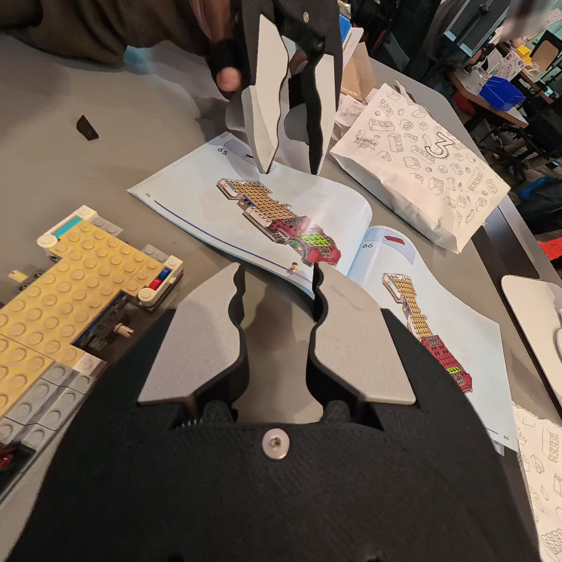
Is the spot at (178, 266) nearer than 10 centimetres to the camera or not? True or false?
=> False
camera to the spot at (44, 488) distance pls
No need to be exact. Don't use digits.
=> Five centimetres
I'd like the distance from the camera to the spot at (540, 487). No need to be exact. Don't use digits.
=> Eighteen centimetres
